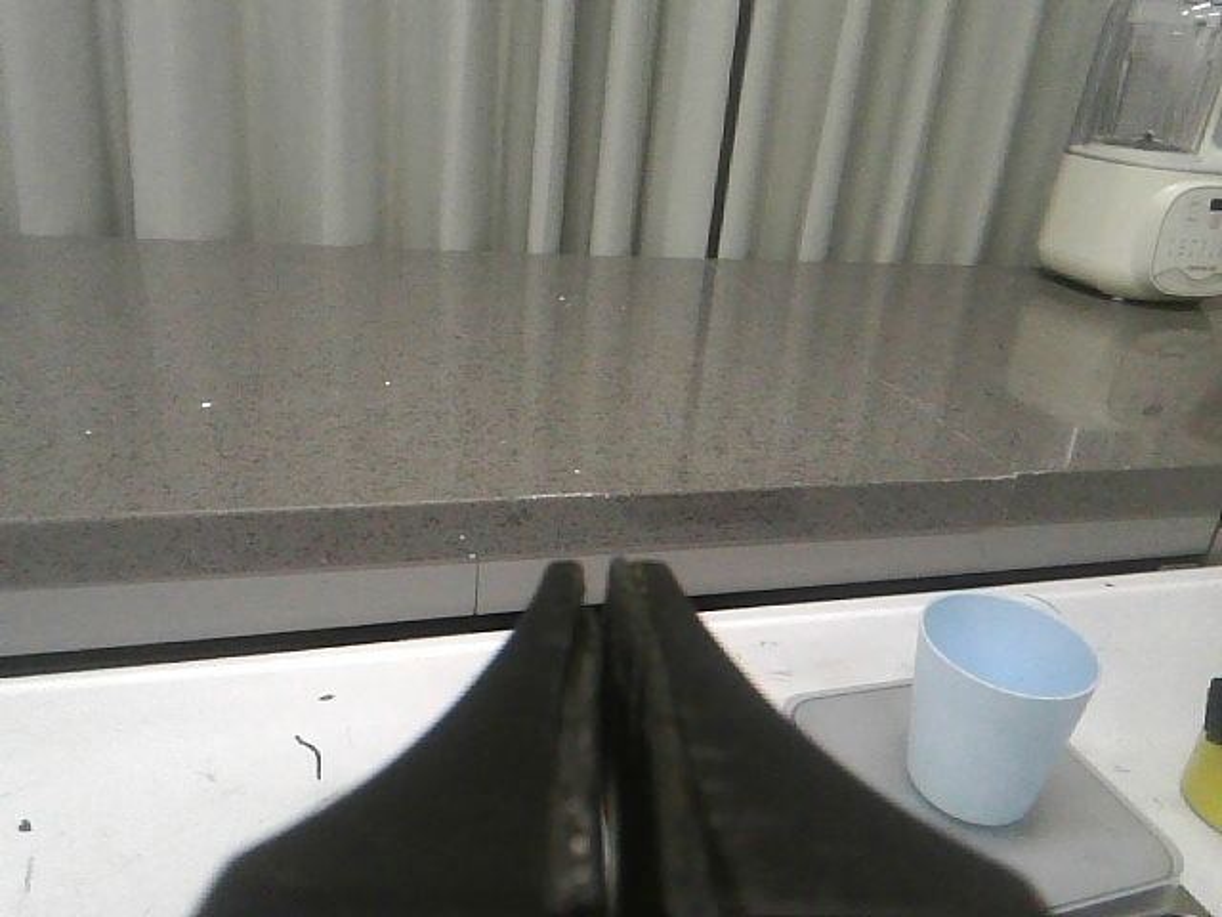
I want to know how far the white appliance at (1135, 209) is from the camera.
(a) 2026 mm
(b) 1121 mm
b
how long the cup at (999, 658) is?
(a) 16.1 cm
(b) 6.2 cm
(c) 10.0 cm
c
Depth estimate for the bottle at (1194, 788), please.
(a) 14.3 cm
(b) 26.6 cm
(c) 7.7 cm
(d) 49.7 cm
d
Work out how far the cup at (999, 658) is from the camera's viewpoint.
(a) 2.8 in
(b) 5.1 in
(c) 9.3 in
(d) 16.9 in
d
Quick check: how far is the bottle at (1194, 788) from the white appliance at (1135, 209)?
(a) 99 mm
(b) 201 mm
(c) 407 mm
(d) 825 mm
d
